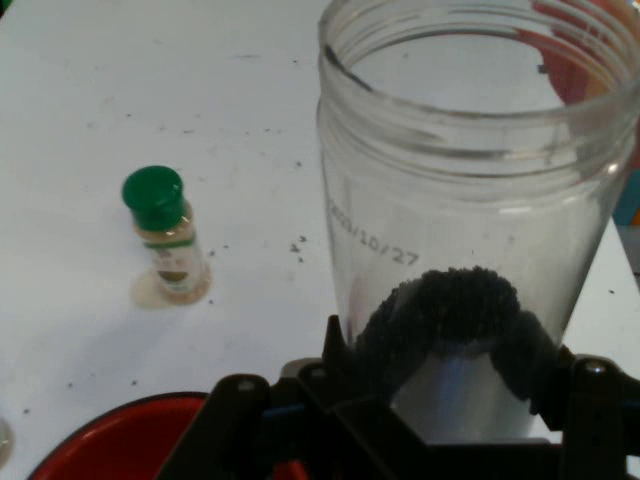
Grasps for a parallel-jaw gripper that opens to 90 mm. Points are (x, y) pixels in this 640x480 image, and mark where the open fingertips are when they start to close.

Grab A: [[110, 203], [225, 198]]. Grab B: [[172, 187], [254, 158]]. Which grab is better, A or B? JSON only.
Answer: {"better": "A", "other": "finger_hits_object"}

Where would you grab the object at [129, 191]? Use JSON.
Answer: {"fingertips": [[117, 235], [208, 204]]}

